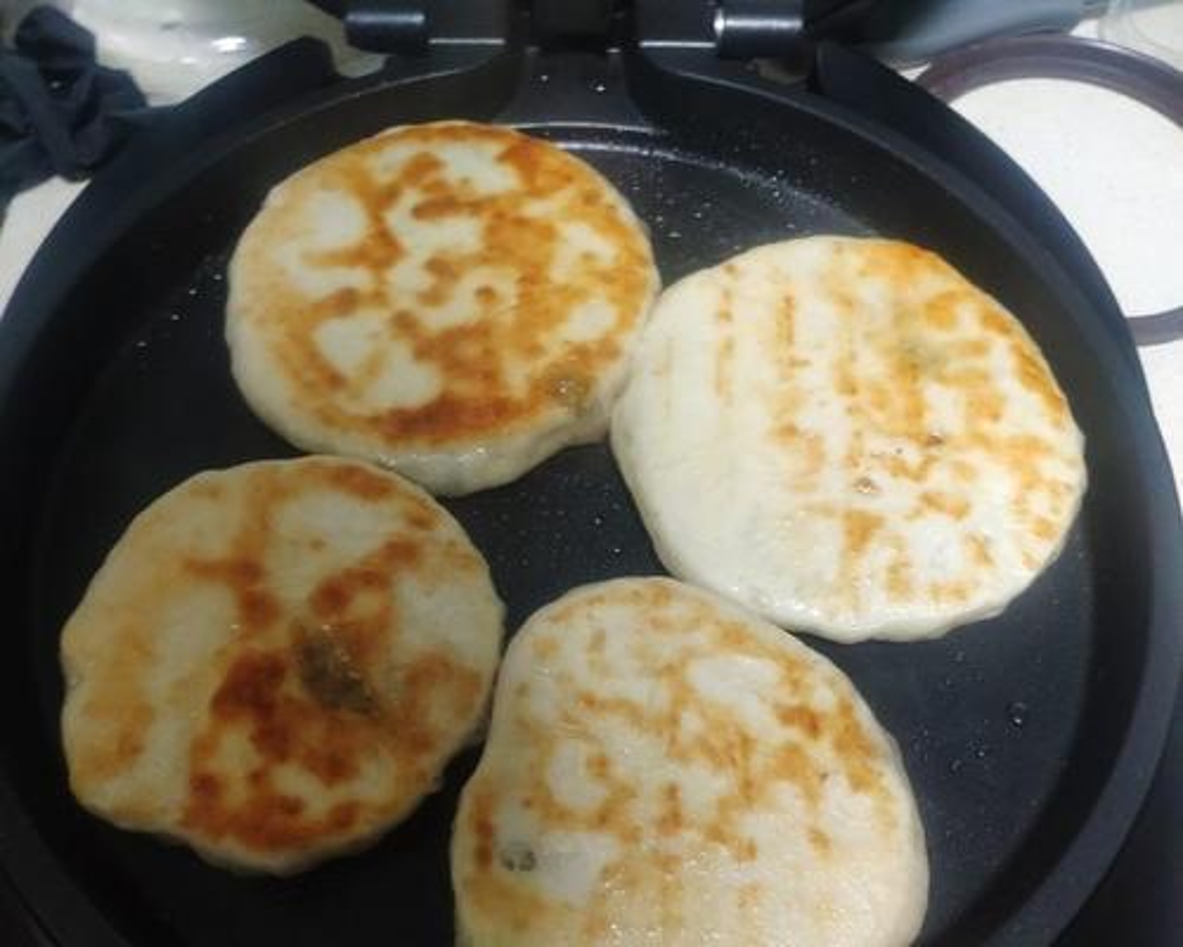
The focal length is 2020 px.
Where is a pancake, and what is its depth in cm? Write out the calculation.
Position in the image: (850, 441)
Edges: (632, 370), (1072, 512)
Apparent size = √((1072 - 632)² + (512 - 370)²) = 462 px
Physical size ≈ 12.0 cm
Depth = focal length · physical size / apparent size = 2020 · 12.0 / 462 = 52.5 cm
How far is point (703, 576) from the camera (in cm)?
50.5
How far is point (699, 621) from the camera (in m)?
0.496
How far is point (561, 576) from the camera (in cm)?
52.3
